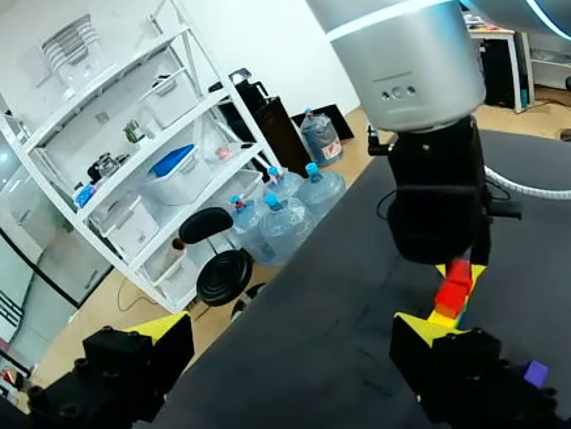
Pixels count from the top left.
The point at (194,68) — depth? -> That's 152.5 cm.
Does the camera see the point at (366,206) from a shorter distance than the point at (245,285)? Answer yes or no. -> yes
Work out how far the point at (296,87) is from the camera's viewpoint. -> Roughly 225.8 cm.
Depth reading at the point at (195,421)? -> I'd estimate 37.4 cm.
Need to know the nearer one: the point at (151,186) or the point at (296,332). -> The nearer one is the point at (296,332).
